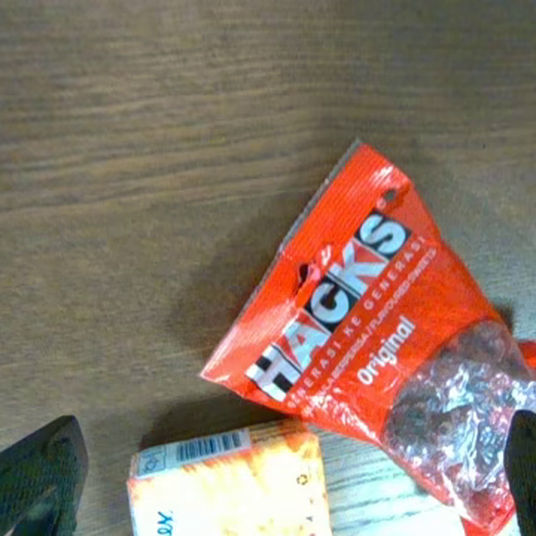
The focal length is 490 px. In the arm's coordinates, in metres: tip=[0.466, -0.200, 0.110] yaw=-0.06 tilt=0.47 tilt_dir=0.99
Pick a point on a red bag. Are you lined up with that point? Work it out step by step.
Red bag: pixel (368, 347)
Where the gripper would land: (235, 342)
Gap right in the picture ~ 0.049 m
Gap up in the picture ~ -0.001 m
Picture right, in the arm's axes = (cos(yaw), sin(yaw)) = (cos(-0.06), sin(-0.06)) = (0.998, -0.060)
Picture up, in the arm's axes = (-sin(yaw), cos(yaw)) = (0.060, 0.998)
Move = gap right * picture right + gap up * picture up = 0.049 * (0.998, -0.060) + (-0.001) * (0.060, 0.998) = (0.049, -0.004) m
Target = tip + move = (0.466, -0.200) + (0.049, -0.004) = (0.515, -0.204) m
Distance to move = sqrt(0.049**2 + (-0.004)**2) = 0.049 m
Lined up (within 0.02 m)? 0.049 >= 0.02, so no
